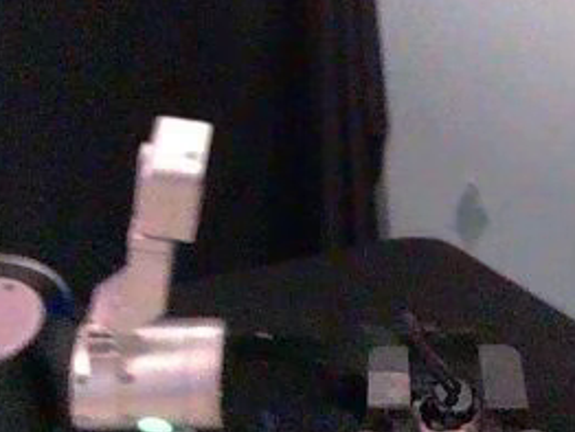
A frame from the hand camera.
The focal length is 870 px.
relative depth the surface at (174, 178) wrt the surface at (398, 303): -49.3 cm
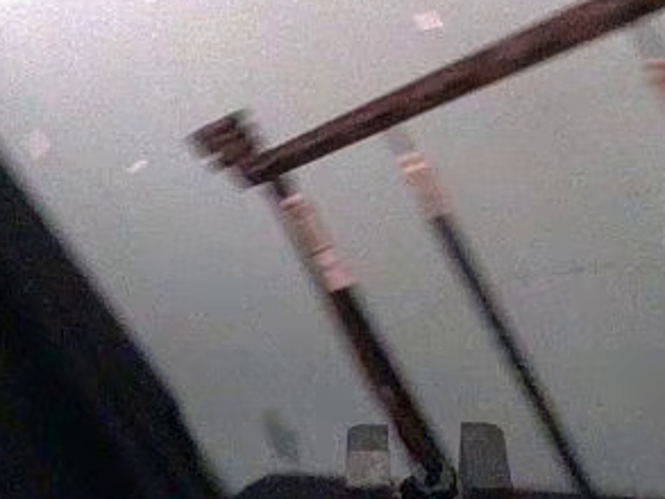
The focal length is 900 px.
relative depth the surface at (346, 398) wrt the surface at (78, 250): -25.0 cm
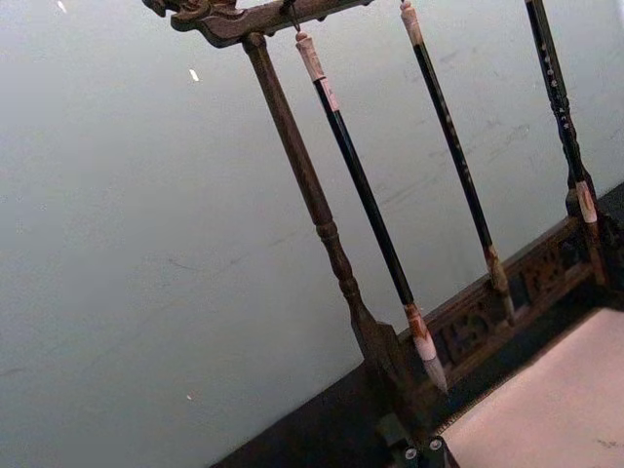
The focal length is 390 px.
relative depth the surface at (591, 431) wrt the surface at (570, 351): -4.6 cm
